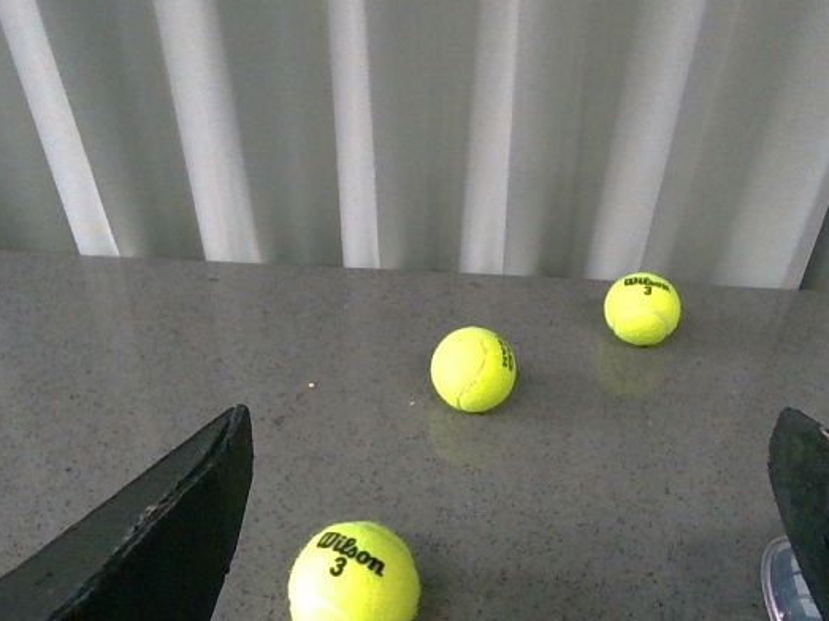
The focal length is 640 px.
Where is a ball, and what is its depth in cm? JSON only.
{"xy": [355, 583], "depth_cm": 31.0}
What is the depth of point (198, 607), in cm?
8.4
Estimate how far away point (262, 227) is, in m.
0.694
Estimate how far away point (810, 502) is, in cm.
8.9
